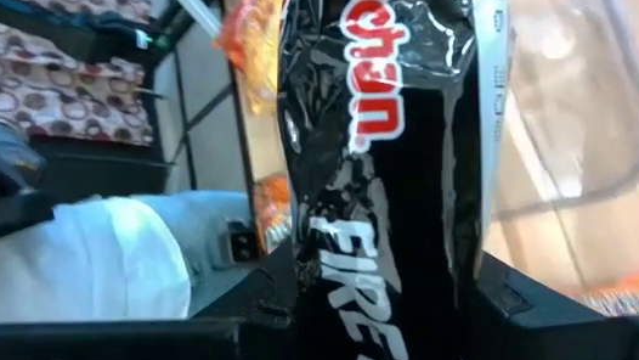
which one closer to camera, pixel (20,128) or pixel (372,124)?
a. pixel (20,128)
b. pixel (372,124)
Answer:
b
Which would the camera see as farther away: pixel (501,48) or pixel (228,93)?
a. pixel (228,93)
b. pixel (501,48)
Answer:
a
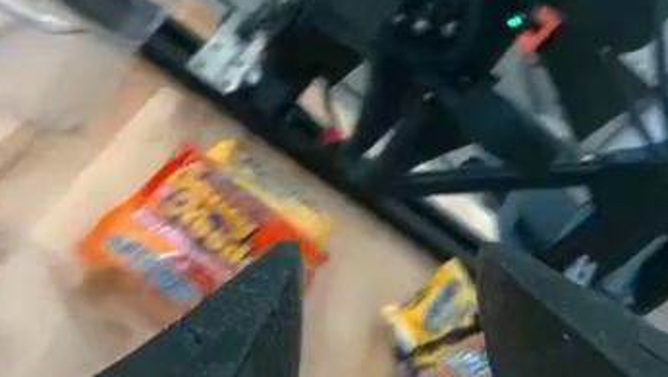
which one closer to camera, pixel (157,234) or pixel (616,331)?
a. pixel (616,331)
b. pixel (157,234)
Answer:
a
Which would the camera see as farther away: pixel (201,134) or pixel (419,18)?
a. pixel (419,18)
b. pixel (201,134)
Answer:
b
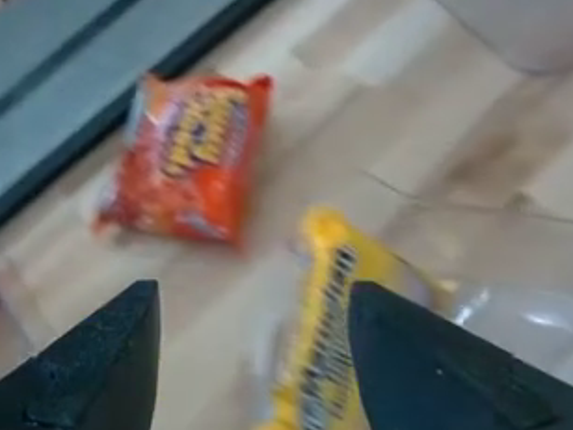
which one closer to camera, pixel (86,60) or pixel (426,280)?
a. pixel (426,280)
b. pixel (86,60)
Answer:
a
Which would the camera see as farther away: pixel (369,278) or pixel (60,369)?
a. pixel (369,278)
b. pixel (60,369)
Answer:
a
